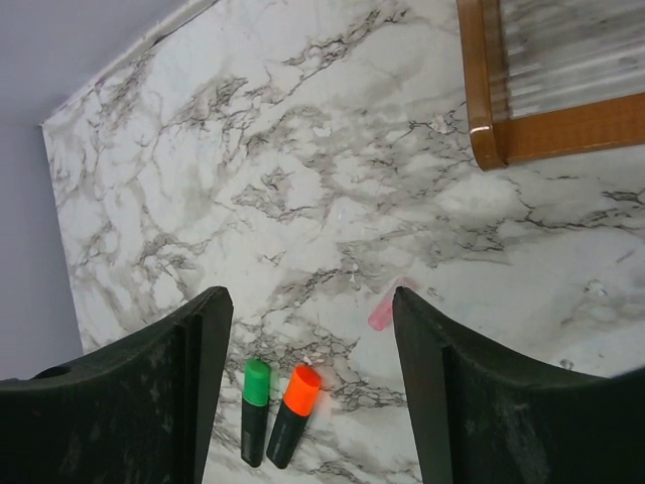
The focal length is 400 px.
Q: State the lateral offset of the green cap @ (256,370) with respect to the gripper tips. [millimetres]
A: left by 54 mm
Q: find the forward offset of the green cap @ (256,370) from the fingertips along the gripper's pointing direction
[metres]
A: 0.057 m
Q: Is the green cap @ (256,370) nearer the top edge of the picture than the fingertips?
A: no
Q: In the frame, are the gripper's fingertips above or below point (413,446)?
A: above
